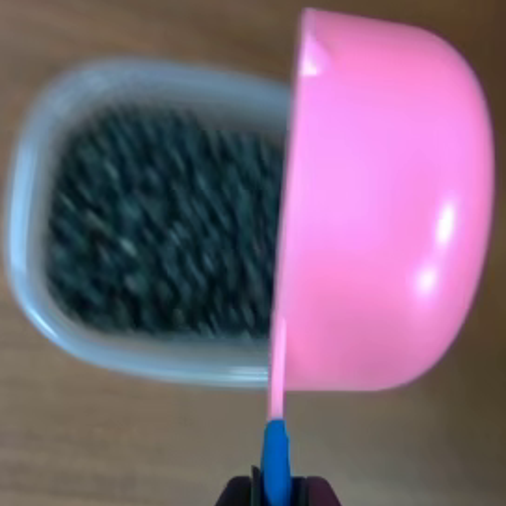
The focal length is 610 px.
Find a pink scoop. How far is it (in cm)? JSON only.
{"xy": [387, 186], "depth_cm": 8.8}
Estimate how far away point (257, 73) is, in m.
0.322
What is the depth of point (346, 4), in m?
0.342
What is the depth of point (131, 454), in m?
0.298
